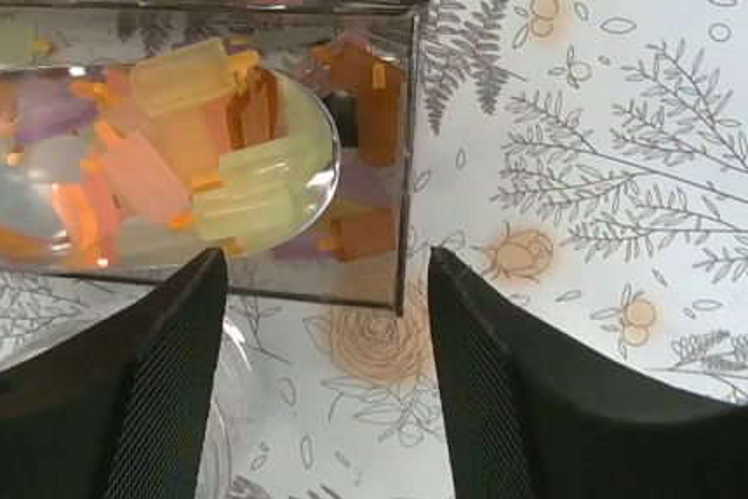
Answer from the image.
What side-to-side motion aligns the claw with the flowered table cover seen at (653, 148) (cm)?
10.8 cm right
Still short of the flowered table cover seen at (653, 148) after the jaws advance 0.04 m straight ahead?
Yes
